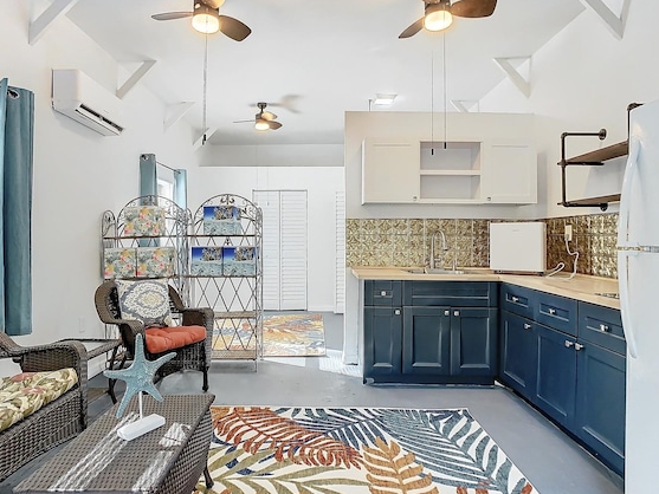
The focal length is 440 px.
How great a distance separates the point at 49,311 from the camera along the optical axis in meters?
3.18

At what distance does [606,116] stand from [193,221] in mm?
3540

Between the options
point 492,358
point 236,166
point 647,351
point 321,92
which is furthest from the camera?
point 236,166

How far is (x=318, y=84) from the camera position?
486cm

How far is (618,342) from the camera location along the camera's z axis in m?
2.16

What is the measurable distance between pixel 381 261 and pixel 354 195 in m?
0.68

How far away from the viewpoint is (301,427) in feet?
9.03

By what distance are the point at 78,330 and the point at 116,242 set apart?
0.89m

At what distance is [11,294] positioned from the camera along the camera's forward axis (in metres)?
2.62

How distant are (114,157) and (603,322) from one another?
163 inches

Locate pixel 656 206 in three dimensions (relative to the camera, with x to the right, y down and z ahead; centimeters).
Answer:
(116, -15, 163)

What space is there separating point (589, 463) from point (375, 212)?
101 inches

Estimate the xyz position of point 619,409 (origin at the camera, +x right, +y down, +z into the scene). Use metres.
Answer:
(1.37, 0.77, 2.16)

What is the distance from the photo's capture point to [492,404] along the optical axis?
3187mm

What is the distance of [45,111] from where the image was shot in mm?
3139

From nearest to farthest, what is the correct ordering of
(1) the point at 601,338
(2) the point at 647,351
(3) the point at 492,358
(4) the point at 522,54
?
1. (2) the point at 647,351
2. (1) the point at 601,338
3. (3) the point at 492,358
4. (4) the point at 522,54

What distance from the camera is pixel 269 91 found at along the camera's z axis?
5.10m

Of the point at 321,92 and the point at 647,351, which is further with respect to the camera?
the point at 321,92

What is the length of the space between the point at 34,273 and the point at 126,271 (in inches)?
31.1

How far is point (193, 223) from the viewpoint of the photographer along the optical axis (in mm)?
4338

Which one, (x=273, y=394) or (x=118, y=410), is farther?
(x=273, y=394)

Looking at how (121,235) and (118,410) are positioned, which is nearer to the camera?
(118,410)

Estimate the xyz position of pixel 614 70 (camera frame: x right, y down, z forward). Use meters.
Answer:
(1.91, -1.18, 3.06)
